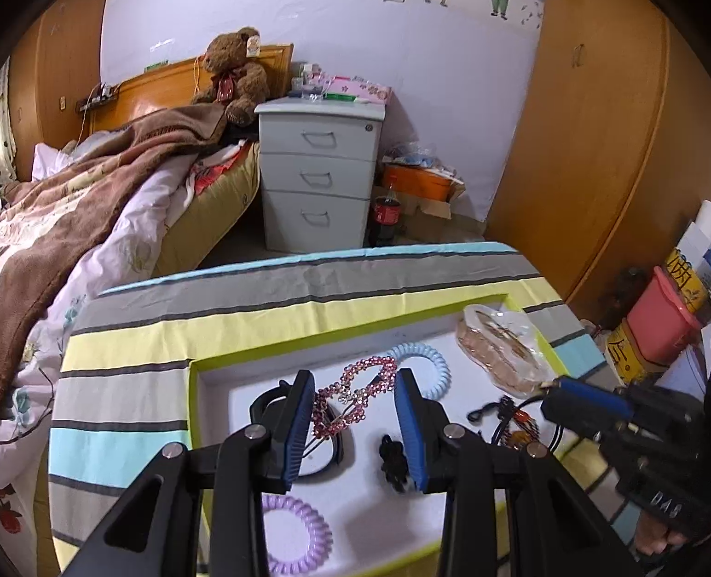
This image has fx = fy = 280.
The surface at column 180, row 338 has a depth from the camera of twenty centimetres.
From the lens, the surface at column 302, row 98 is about eighty-six centimetres away.
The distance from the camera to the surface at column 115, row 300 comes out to twenty-two centimetres.
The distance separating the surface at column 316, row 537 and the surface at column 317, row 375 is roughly eleven centimetres.
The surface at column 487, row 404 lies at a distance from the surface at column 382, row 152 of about one hundred twenty-three centimetres.
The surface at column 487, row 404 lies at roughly nineteen centimetres from the camera.
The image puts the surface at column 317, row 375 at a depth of twenty centimetres.
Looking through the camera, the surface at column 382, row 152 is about one hundred nineteen centimetres away.
